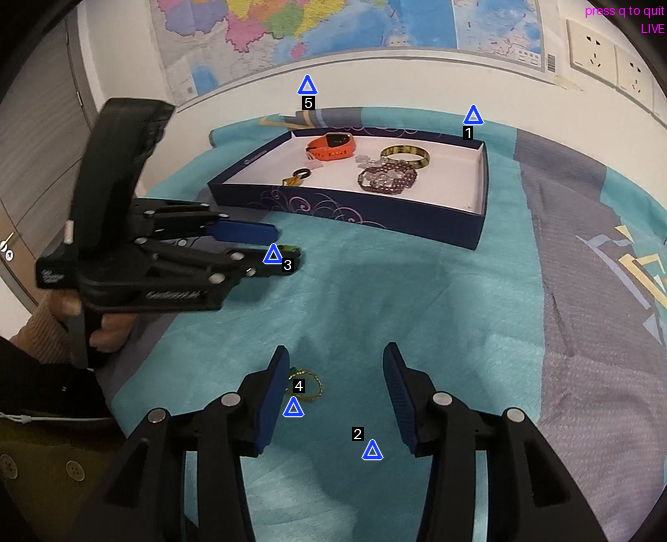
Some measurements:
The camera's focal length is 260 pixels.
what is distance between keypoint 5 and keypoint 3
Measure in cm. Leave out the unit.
41.5
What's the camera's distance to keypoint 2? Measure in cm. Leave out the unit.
10.2
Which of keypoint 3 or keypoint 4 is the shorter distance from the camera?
keypoint 4
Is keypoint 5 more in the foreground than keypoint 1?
No
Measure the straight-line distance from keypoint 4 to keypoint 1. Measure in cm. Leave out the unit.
43.4
